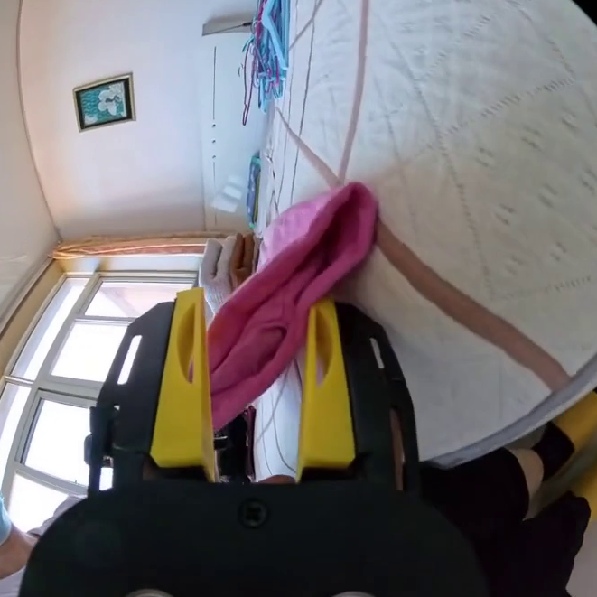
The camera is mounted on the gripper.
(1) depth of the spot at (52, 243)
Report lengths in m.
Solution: around 1.904 meters
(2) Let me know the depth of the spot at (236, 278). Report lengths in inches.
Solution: around 30.4 inches
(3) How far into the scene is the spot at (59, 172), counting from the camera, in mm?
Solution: around 1587 millimeters
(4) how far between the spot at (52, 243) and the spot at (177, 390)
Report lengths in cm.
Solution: around 328.6 centimeters
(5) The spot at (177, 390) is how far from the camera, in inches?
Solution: around 2.7 inches
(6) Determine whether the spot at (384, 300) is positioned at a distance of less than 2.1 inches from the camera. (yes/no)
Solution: no
